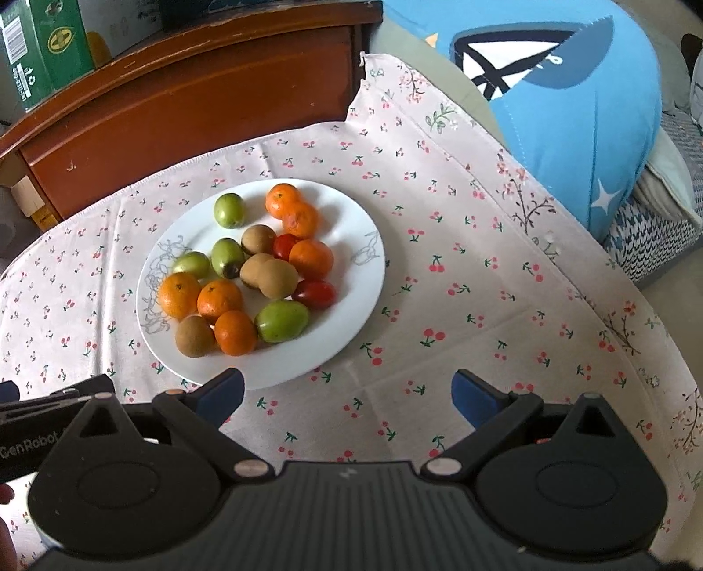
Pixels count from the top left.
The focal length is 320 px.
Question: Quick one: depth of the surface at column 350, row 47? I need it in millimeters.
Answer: Estimated at 307 mm.

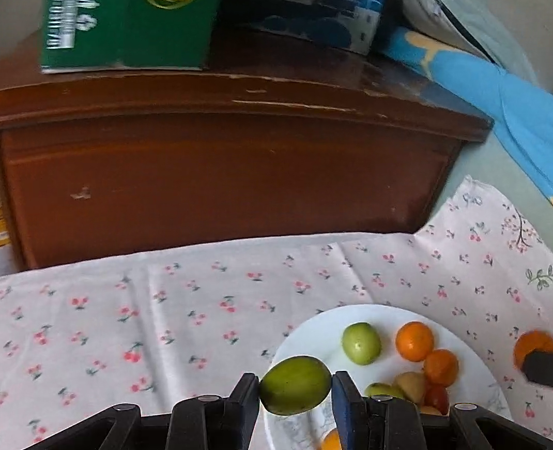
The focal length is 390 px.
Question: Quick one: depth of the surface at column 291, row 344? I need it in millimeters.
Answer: Estimated at 276 mm.

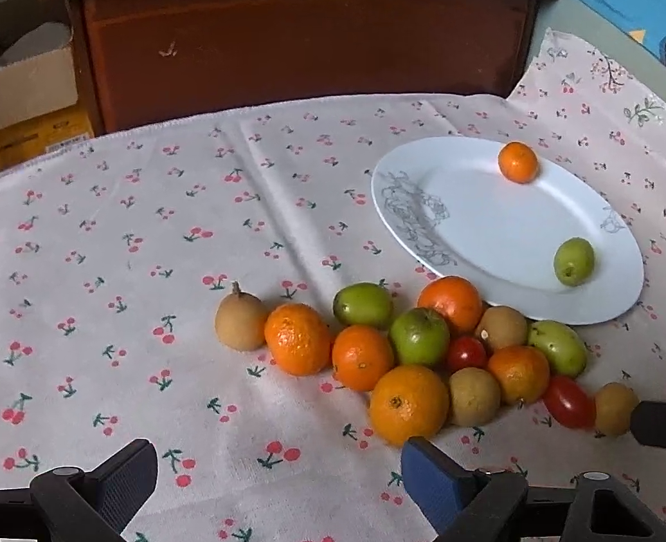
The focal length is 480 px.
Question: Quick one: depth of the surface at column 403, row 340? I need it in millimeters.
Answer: Estimated at 217 mm.

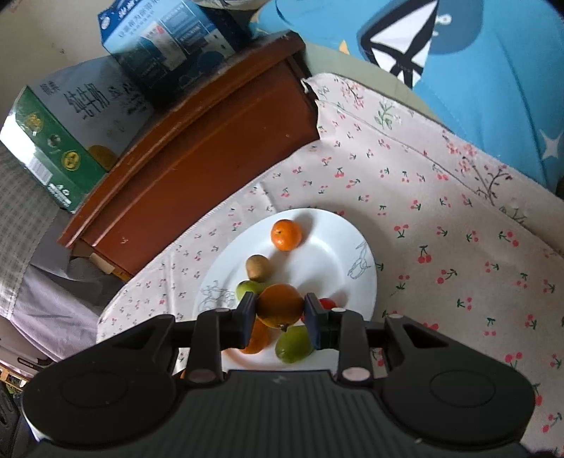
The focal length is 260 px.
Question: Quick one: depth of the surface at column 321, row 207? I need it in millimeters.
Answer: Estimated at 302 mm.

